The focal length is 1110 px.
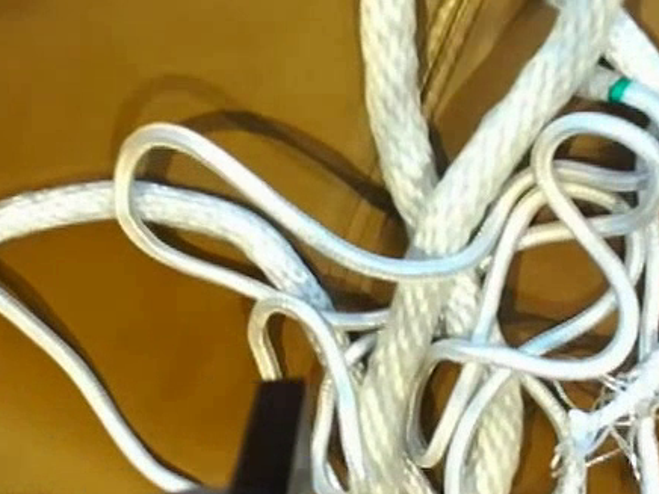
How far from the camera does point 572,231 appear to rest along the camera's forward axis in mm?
359

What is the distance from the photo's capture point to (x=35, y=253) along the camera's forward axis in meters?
0.399

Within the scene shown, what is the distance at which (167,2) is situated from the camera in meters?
0.367

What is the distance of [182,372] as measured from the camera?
40.4 centimetres

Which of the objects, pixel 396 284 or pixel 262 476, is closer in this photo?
pixel 262 476

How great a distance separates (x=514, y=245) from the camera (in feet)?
1.187

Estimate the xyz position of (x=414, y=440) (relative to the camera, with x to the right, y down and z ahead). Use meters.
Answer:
(0.030, 0.068, 0.384)

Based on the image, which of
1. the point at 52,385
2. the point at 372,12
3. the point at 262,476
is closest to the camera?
the point at 262,476

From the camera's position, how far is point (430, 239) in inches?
14.18

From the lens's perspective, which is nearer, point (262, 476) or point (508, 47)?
point (262, 476)

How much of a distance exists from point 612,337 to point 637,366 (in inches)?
0.53

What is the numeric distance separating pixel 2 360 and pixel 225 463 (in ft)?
0.293

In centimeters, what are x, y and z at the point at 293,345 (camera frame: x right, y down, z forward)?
(-1.2, 3.5, 39.3)

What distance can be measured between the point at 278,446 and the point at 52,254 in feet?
0.920

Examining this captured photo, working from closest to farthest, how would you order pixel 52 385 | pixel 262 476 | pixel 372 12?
pixel 262 476, pixel 372 12, pixel 52 385

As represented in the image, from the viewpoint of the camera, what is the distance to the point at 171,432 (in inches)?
16.23

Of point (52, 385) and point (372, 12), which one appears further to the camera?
point (52, 385)

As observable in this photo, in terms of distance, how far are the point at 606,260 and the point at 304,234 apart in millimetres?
100

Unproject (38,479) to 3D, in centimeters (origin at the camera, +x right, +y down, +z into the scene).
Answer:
(-10.8, 8.8, 42.2)

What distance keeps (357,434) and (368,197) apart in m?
0.082

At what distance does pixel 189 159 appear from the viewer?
0.382 m

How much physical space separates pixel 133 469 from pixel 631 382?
185mm

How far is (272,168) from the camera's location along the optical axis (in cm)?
38.1
